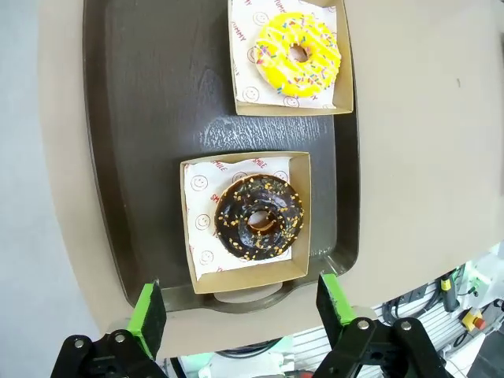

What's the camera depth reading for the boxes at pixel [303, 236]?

~31.4 centimeters.

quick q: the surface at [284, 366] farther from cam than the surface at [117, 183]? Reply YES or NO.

YES.

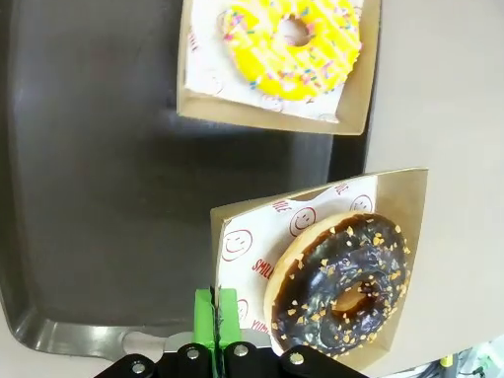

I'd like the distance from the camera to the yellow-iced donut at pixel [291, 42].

~22.6 centimeters.

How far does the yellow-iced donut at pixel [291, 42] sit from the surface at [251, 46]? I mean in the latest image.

~3.4 centimeters.

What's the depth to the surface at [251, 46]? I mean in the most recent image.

~20.9 centimeters.

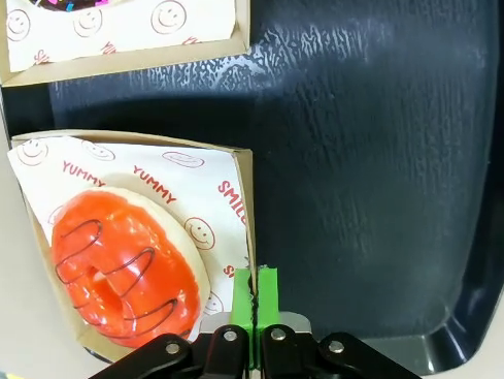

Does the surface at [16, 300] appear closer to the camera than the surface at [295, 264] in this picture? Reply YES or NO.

NO.

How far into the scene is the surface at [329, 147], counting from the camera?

~18.7 centimeters.

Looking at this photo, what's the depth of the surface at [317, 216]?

~20.4 centimeters.

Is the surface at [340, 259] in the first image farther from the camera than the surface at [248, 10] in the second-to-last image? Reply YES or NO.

YES.

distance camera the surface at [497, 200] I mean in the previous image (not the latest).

~36.7 centimeters.

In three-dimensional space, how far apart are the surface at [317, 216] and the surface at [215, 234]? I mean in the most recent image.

~6.8 centimeters.

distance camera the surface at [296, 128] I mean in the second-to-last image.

~23.9 centimeters.

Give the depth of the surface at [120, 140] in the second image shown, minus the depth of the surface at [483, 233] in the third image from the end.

-22.3 centimeters.

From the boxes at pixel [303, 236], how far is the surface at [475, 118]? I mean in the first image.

~41.4 centimeters.

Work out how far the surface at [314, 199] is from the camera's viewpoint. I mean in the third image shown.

~20.0 centimeters.

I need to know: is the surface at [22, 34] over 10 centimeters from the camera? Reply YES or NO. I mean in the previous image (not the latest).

YES.

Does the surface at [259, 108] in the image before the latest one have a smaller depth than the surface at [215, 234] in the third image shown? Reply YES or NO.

NO.

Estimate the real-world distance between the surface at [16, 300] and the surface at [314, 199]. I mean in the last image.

~26.8 centimeters.

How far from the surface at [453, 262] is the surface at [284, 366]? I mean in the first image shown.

~42.2 centimeters.

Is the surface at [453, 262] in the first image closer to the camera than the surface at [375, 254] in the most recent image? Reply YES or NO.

NO.

